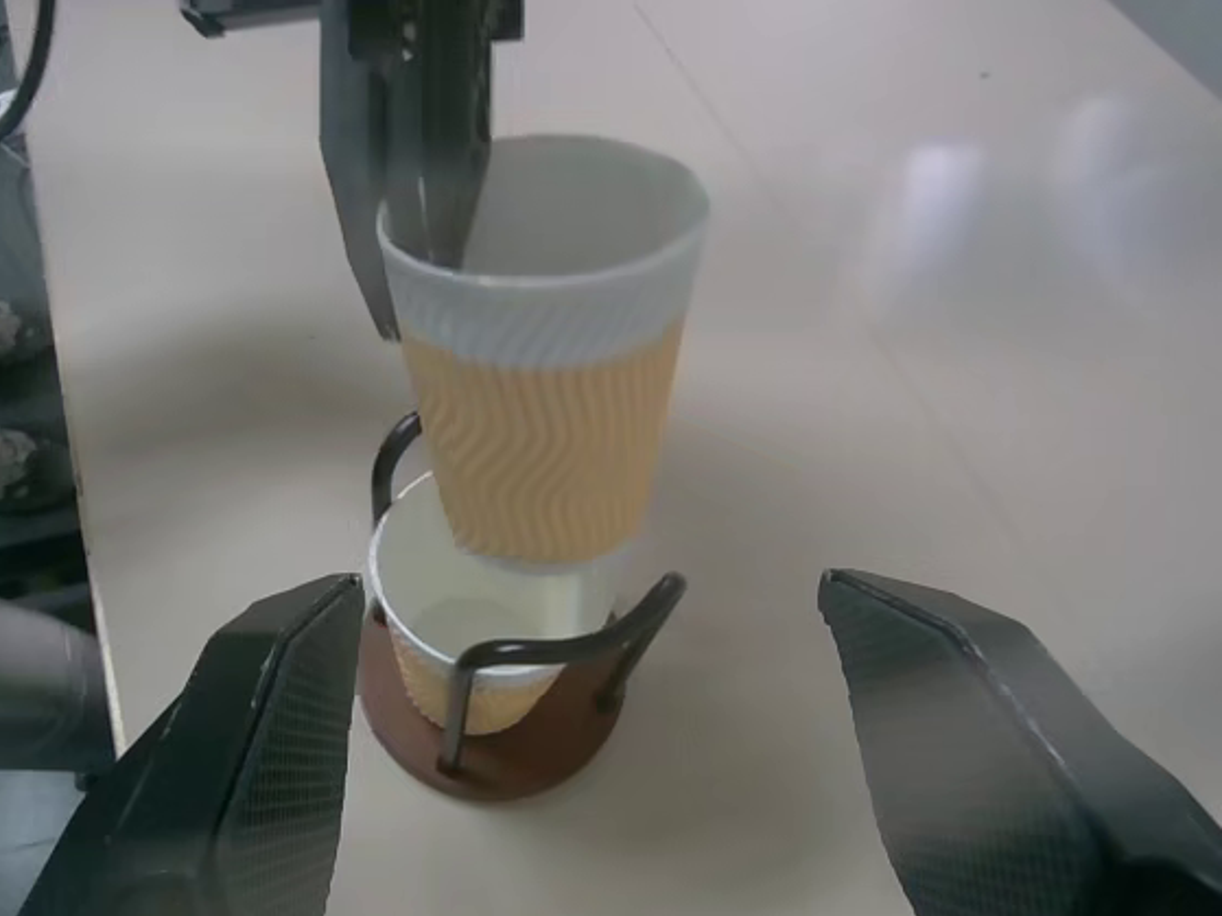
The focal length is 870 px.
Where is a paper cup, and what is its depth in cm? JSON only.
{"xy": [538, 346], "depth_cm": 16.5}
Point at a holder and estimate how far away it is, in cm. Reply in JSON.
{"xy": [514, 761], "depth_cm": 30.7}
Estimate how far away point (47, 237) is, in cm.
41.6
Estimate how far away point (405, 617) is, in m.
0.29
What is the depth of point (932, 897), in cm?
7.7
